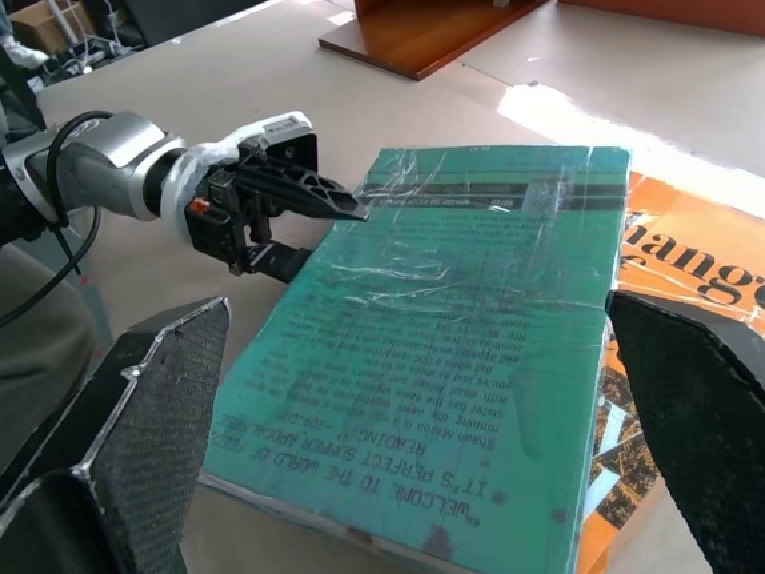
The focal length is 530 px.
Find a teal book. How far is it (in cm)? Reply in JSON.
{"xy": [404, 413], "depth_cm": 21.9}
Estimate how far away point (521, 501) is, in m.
0.180
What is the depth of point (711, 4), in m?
0.449
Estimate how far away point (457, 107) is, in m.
0.454
